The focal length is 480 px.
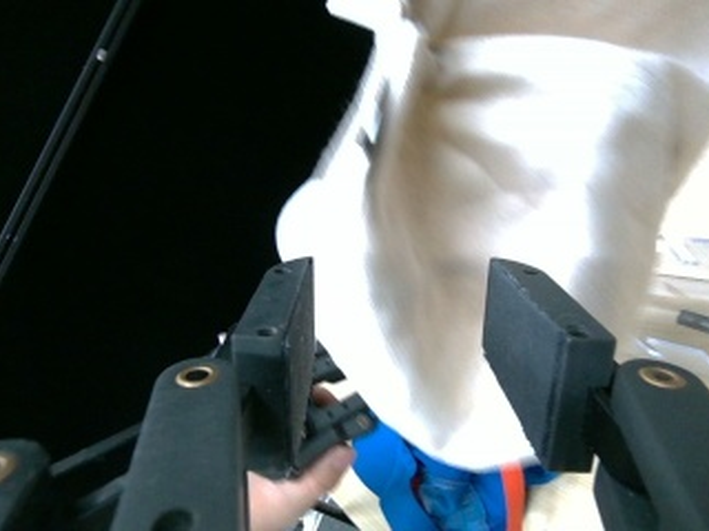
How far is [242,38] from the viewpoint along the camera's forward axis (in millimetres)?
1179

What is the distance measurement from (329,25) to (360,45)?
0.111m

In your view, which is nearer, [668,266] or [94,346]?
[668,266]

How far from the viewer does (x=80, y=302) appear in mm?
1073

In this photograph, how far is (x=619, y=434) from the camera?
66mm

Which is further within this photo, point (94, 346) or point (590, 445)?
point (94, 346)

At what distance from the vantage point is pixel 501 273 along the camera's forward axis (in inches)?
3.79

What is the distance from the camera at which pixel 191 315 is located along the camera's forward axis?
3.992 ft

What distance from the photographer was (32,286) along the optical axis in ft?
3.322

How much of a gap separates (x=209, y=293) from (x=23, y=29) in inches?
26.25

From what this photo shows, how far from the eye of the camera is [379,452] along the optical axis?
0.453 m

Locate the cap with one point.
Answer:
[512,200]

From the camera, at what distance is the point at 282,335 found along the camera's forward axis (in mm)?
74

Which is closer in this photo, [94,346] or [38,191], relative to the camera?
[38,191]

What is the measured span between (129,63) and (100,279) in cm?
48.3

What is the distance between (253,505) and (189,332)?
99.1cm

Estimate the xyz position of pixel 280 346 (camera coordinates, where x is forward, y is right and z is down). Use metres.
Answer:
(0.073, -0.011, 0.012)

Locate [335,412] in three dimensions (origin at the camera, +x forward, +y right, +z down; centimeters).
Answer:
(27.5, -1.1, 8.4)
